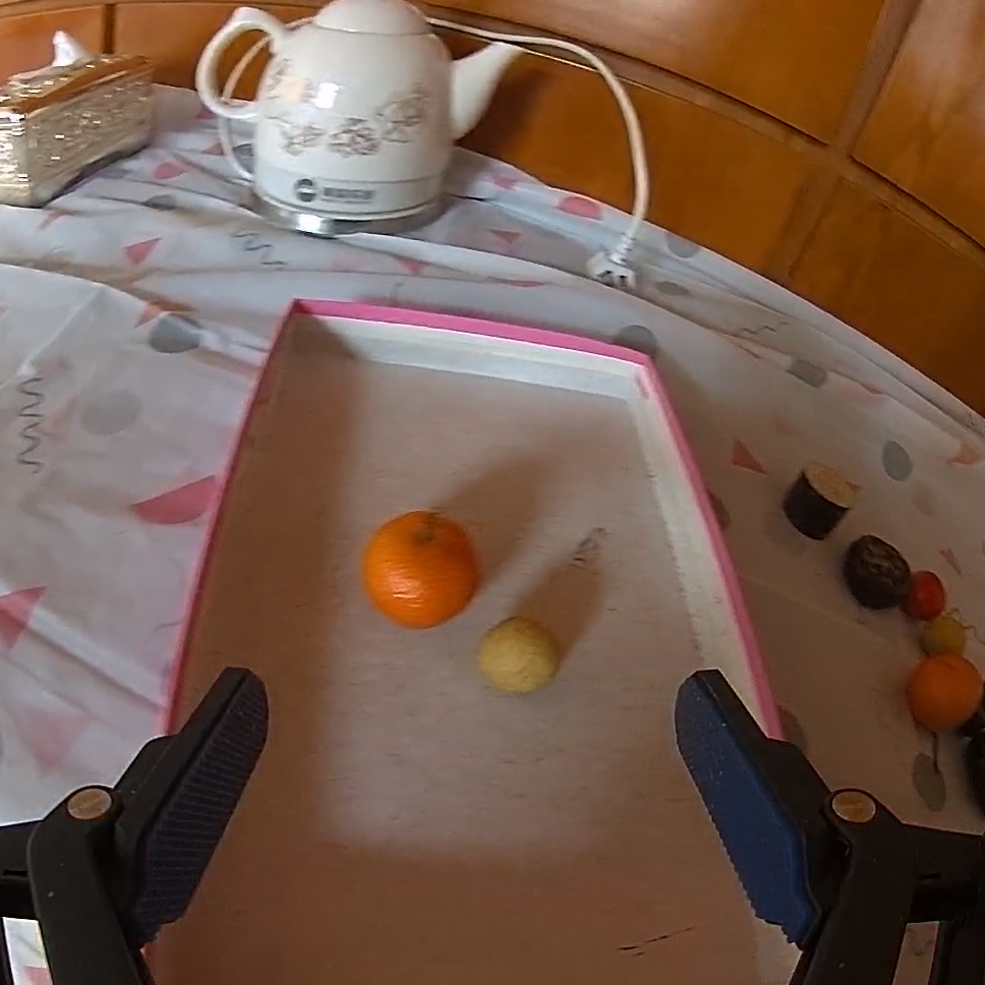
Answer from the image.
**Question:** To approach the white kettle from the side away from the small yellow fruit at (517,656), do I come in from the left or right, in the camera view?
(a) left
(b) right
**Answer:** (a)

**Question:** If the camera image were flipped horizontally, on which side of the small yellow fruit at (517,656) would the white kettle appear, left or right?
(a) left
(b) right
**Answer:** (b)

**Question:** If the white kettle and the small yellow fruit at (517,656) were towed in a line straight toward the camera, would the small yellow fruit at (517,656) be in front?
(a) yes
(b) no
**Answer:** (a)

